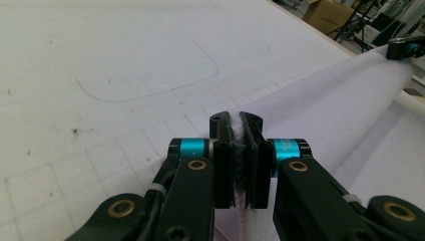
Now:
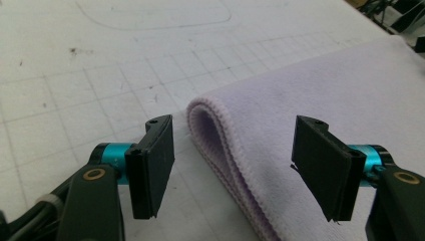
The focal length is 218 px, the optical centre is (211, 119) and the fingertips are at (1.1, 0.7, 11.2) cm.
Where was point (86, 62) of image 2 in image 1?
[88, 142]
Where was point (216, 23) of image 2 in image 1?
[204, 80]
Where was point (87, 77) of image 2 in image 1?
[89, 158]
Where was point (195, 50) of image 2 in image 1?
[187, 113]
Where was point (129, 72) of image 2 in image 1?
[127, 146]
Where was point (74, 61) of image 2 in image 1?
[77, 143]
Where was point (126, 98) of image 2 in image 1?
[126, 175]
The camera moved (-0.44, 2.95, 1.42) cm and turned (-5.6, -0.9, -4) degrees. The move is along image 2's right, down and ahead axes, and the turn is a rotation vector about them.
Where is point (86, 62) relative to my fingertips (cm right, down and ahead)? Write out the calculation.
Same point in image 1: (88, 142)
Lens distortion: small
Without the rotation = (88, 142) rotated by (5.6, 0.9, 4) degrees = (92, 112)
Parallax in y = 112 - 62 = 50 px
Pixels from centre = 112 - 119 = -7 px
Depth = (focal length × move down - pixels from centre × move ahead) / parallax = (218 × 2.95 - (-7) × 1.42) / 50 = (643.1 - (-9.94)) / 50 = 653.04 / 50 = 13.1 cm
Right of the camera = (x - centre x) × depth / focal length = (86 - 211) × 13.1 / 218 = -7.5 cm
Down from the camera = (y - centre y) × depth / focal length = (62 - 119) × 13.1 / 218 = -3.4 cm
Offset = (right, down, depth) - fingertips = (-7.5, -3.4, 13.1) - (1.1, 0.7, 11.2) = (-8.6, -4.1, 1.9) cm
Between the fingers? no
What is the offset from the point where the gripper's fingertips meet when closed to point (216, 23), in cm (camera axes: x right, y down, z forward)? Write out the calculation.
Same point in image 1: (204, 80)
Lens distortion: small
Without the rotation = (204, 80) rotated by (5.6, 0.9, 4) degrees = (211, 57)
Parallax in y = 57 - 23 = 34 px
Pixels from centre = 57 - 119 = -62 px
Depth = (focal length × move down - pixels from centre × move ahead) / parallax = (218 × 2.95 - (-62) × 1.42) / 34 = (643.1 - (-88.04)) / 34 = 731.14 / 34 = 21.5 cm
Right of the camera = (x - centre x) × depth / focal length = (216 - 211) × 21.5 / 218 = 0.5 cm
Down from the camera = (y - centre y) × depth / focal length = (23 - 119) × 21.5 / 218 = -9.5 cm
Offset = (right, down, depth) - fingertips = (0.5, -9.5, 21.5) - (1.1, 0.7, 11.2) = (-0.6, -10.2, 10.3) cm
Between the fingers? no
